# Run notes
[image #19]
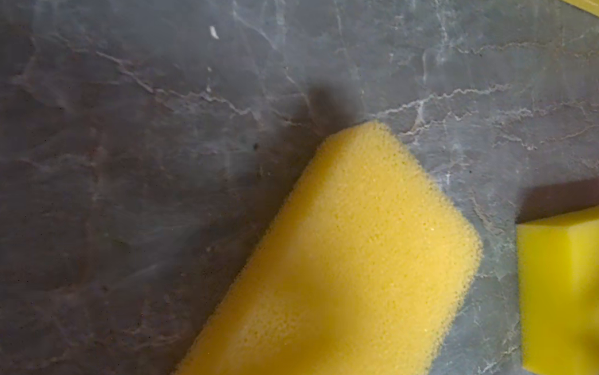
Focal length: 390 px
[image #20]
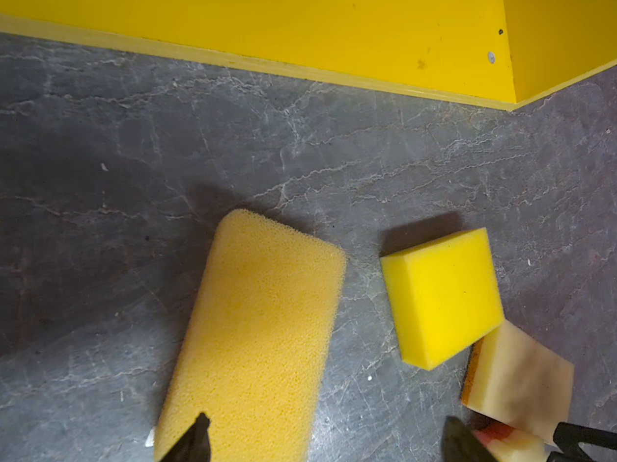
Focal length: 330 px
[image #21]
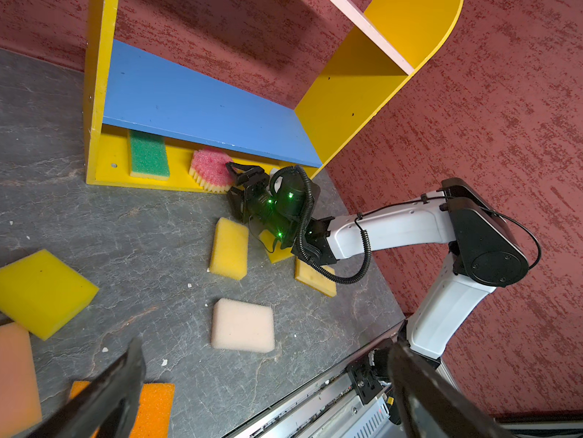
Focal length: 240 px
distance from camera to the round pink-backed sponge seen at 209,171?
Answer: 0.531m
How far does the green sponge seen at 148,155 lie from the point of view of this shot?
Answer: 0.464m
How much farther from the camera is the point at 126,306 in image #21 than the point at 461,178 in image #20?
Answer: 0.070m
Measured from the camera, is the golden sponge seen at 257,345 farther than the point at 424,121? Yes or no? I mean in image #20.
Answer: no
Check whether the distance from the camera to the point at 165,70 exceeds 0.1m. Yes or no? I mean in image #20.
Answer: yes
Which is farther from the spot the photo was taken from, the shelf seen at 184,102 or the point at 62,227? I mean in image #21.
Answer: the shelf seen at 184,102
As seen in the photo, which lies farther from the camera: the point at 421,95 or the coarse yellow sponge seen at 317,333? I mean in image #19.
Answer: the point at 421,95
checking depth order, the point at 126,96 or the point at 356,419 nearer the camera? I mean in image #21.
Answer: the point at 126,96
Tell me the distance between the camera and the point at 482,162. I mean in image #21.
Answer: 0.726m
